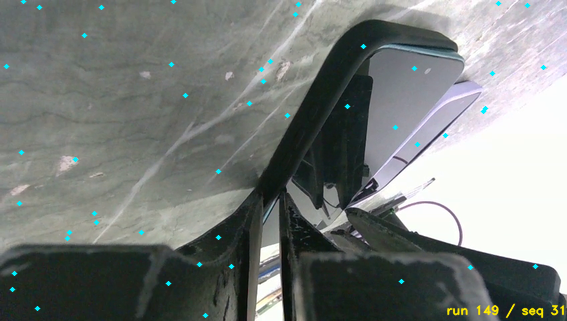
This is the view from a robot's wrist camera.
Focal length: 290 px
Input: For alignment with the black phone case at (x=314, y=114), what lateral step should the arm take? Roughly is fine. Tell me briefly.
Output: Close to 19 millimetres right.
